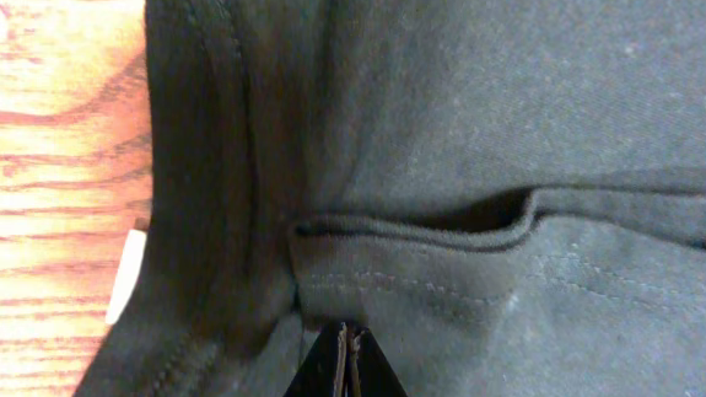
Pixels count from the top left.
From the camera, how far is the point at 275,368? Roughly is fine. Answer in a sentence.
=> As far as I can tell, the point at 275,368 is 0.11 m from the camera.
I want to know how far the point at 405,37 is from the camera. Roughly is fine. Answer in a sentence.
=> Measured from the camera, the point at 405,37 is 0.09 m away.
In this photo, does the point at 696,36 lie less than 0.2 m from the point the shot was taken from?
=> yep
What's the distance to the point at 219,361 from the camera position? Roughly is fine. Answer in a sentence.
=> The point at 219,361 lies at roughly 0.10 m from the camera.
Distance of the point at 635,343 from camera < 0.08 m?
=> nope
